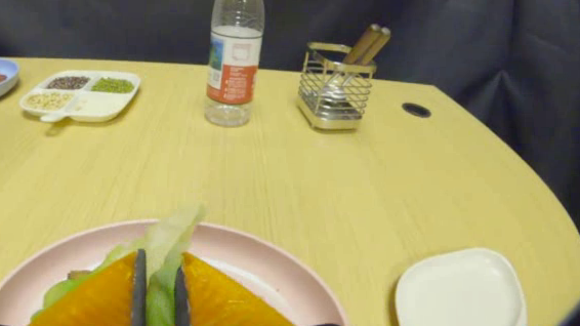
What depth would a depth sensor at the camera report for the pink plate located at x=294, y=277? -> It's 0.206 m away.
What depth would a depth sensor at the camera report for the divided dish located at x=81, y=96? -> It's 0.373 m away.
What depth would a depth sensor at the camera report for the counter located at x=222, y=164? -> It's 0.340 m away.
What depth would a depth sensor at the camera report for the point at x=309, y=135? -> It's 0.423 m away.
